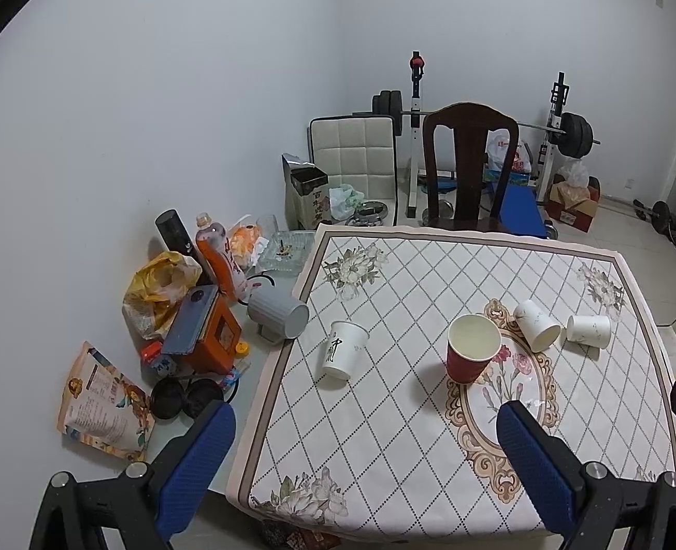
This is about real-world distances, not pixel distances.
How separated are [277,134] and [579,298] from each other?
115.7 cm

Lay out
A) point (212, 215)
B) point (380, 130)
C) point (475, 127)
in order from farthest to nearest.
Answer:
1. point (380, 130)
2. point (475, 127)
3. point (212, 215)

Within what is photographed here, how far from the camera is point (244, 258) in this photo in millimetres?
798

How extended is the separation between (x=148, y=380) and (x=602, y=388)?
3.122 feet

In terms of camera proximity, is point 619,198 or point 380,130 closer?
point 380,130

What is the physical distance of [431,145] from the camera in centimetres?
122.3

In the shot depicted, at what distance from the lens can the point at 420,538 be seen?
343mm

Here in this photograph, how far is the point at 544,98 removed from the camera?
175.1 cm

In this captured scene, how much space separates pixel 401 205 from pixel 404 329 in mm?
1796

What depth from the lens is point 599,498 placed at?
0.141 feet

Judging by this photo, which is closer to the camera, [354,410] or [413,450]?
[413,450]

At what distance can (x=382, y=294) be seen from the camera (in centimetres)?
68.9

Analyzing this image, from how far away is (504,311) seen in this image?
1.989 feet

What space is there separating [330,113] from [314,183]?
837mm

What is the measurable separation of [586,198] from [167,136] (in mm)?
2443

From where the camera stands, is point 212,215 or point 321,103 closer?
point 212,215

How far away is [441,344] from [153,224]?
0.653 m

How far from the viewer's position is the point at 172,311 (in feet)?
1.907

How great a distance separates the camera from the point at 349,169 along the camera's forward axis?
1516 millimetres

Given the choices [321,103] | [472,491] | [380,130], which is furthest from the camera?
[321,103]

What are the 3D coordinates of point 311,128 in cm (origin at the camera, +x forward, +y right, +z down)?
(144.6, -13.8, -71.9)

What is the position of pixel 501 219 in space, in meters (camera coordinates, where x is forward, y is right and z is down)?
(1.663, 0.938, -0.343)

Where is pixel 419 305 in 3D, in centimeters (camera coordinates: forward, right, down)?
(65.3, 17.1, 6.3)
